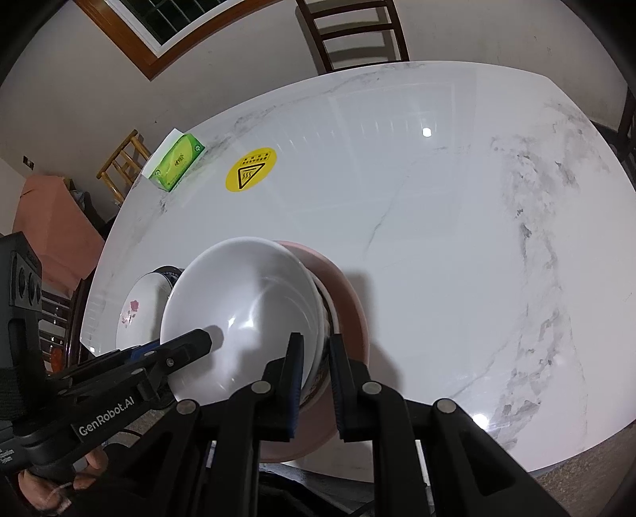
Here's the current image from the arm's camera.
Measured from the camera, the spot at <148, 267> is 37 centimeters away.
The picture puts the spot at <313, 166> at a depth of 30 centimeters.
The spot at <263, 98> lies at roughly 48 centimeters from the camera.
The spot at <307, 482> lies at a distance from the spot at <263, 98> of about 72 centimeters.
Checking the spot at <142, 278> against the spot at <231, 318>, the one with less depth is the spot at <231, 318>.
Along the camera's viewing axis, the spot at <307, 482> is 18 centimeters out.
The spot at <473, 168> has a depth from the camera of 22 centimeters.
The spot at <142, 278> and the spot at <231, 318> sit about 22 centimeters from each other.
